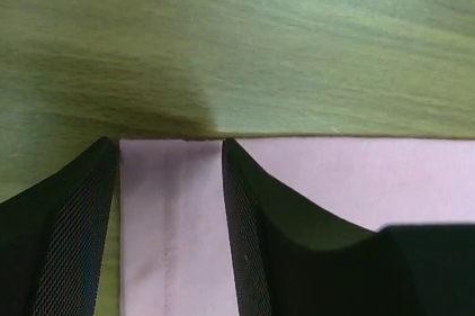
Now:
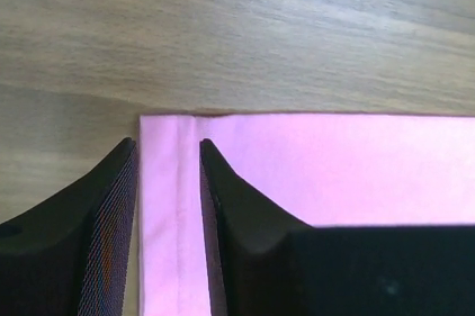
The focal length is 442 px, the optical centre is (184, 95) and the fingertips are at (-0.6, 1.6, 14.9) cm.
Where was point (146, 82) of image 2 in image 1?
[131, 100]
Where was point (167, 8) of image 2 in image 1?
[158, 9]
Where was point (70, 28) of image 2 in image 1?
[36, 33]
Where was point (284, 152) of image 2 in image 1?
[294, 181]
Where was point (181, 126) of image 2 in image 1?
[171, 151]
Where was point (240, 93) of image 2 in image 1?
[244, 114]
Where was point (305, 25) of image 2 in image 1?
[326, 32]
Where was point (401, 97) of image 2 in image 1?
[431, 118]
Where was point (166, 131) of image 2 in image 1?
[153, 157]
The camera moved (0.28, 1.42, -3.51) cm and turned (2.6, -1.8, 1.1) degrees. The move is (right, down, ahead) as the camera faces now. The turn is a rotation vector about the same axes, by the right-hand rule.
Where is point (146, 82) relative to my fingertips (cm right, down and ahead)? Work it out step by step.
Match in image 1: (131, 100)
Lens distortion: small
With the camera's turn undone = (131, 100) rotated by (-2.6, 1.8, -1.1) degrees = (145, 121)
Disparity in y = 121 - 82 = 39 px
Pixels from centre = 121 - 95 = 26 px
Depth = (focal length * move down - pixels from centre * move ahead) / disparity = (442 * 1.42 - 26 * (-3.51)) / 39 = (627.64 - (-91.26)) / 39 = 718.9 / 39 = 18.4 cm
Right of the camera = (x - centre x) * depth / focal length = (146 - 184) * 18.4 / 442 = -1.6 cm
Down from the camera = (y - centre y) * depth / focal length = (82 - 95) * 18.4 / 442 = -0.5 cm
From the fingertips = (right, down, depth) - fingertips = (-1.6, -0.5, 18.4) - (-0.6, 1.6, 14.9) = (-1.0, -2.1, 3.5) cm
If I closed now, would that point be between the fingertips? no
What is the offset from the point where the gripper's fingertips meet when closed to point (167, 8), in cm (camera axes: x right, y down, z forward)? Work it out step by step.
Match in image 1: (158, 9)
Lens distortion: small
With the camera's turn undone = (158, 9) rotated by (-2.6, 1.8, -1.1) degrees = (171, 30)
Disparity in y = 30 - 8 = 22 px
Pixels from centre = 30 - 95 = -65 px
Depth = (focal length * move down - pixels from centre * move ahead) / disparity = (442 * 1.42 - (-65) * (-3.51)) / 22 = (627.64 - 228.15) / 22 = 399.49 / 22 = 18.2 cm
Right of the camera = (x - centre x) * depth / focal length = (167 - 184) * 18.2 / 442 = -0.7 cm
Down from the camera = (y - centre y) * depth / focal length = (8 - 95) * 18.2 / 442 = -3.6 cm
From the fingertips = (right, down, depth) - fingertips = (-0.7, -3.6, 18.2) - (-0.6, 1.6, 14.9) = (-0.1, -5.2, 3.3) cm
If I closed now, would that point be between the fingertips? no
